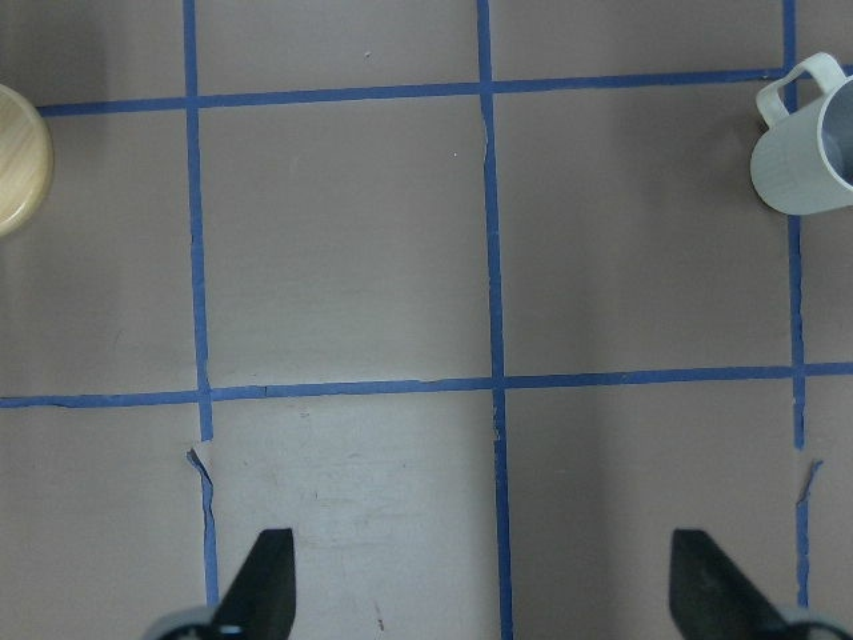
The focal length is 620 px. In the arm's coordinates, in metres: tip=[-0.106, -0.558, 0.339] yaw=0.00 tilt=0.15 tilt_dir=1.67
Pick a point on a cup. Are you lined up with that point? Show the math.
Cup: at (801, 167)
Spot straight below the gripper: (455, 408)
Gap right in the picture ≈ 0.239 m
Gap up in the picture ≈ 0.168 m
Picture right, in the arm's axes = (cos(yaw), sin(yaw)) = (cos(0.00), sin(0.00)) = (1.000, 0.000)
Picture up, in the arm's axes = (-sin(yaw), cos(yaw)) = (0.000, 1.000)
Move = gap right × picture right + gap up × picture up = 0.239 × (1.000, 0.000) + 0.168 × (0.000, 1.000) = (0.239, 0.168) m
New position = tip + move = (-0.106, -0.558) + (0.239, 0.168) = (0.133, -0.390) m
Length of the move = √(0.239² + 0.168²) = 0.292 m
Lined up (within 0.02 m)? 0.292 ≥ 0.02, so no
